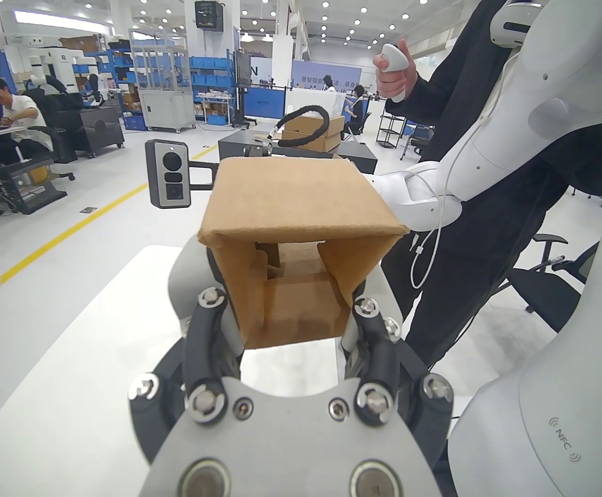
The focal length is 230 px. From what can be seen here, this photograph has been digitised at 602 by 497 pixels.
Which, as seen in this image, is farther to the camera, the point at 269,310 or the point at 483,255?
the point at 483,255

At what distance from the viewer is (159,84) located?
444.0 cm

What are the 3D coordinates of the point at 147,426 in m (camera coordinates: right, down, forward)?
(-0.042, 0.050, 0.061)

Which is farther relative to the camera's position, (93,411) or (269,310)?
(93,411)

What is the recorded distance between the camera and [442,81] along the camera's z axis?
53.7 cm

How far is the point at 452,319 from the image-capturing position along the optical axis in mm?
682

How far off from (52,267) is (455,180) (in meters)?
2.28

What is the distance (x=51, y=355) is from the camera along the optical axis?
16.37 inches

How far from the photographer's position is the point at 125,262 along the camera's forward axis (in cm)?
159.5

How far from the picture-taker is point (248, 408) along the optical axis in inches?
2.37

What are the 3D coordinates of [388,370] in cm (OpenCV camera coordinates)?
(3.0, 3.7, 6.9)

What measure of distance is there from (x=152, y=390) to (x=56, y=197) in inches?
131.50

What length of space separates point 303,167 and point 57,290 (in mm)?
1955

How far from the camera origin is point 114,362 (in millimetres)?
422

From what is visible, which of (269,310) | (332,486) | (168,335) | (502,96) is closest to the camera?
(332,486)

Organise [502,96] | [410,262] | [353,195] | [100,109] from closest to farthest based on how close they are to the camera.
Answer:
[353,195]
[502,96]
[410,262]
[100,109]

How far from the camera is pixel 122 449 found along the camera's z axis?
1.039 feet

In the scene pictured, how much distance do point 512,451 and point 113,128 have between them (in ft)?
16.76

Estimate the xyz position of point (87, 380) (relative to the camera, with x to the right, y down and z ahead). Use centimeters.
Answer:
(-38.6, 24.1, 39.0)

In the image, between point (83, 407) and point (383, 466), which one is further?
point (83, 407)

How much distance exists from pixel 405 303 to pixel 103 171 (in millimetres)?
3896

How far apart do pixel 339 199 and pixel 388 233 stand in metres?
0.02

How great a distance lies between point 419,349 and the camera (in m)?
0.82
